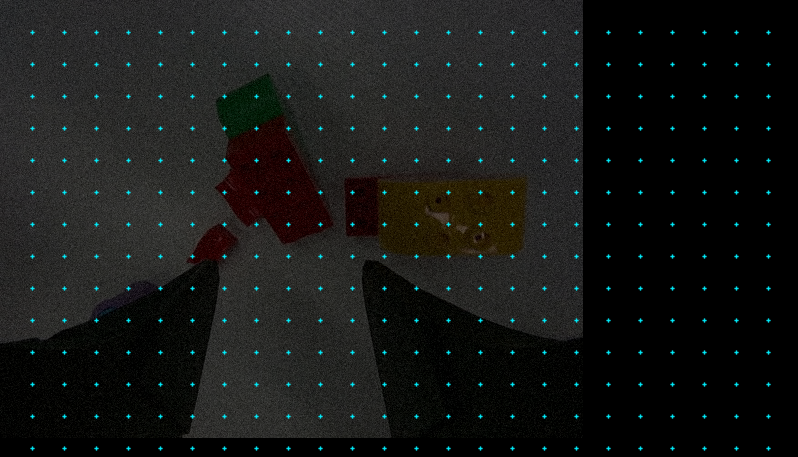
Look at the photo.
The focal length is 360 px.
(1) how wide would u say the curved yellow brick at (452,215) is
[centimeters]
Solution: Around 3.1 cm.
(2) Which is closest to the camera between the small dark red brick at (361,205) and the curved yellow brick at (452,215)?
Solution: The curved yellow brick.
